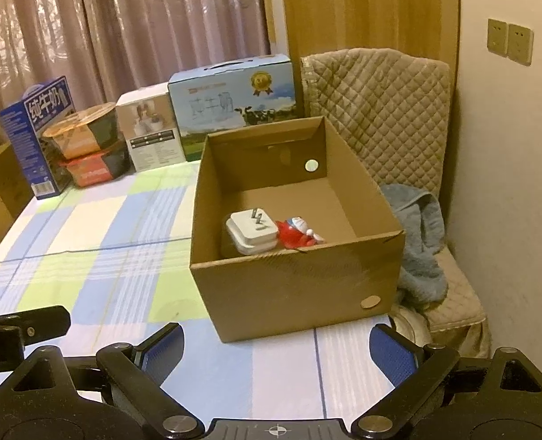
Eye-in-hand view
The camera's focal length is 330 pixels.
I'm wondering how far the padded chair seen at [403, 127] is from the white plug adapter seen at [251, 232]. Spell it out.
sixty-two centimetres
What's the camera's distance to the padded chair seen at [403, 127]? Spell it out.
eighty-six centimetres
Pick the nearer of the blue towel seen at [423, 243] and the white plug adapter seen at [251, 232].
the white plug adapter
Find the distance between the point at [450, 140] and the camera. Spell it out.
ninety-six centimetres
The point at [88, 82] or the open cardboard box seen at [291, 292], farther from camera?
the point at [88, 82]
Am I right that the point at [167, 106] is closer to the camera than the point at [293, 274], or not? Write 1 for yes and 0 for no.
0
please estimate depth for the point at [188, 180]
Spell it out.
seventy-one centimetres
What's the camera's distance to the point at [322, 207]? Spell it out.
fifty-eight centimetres
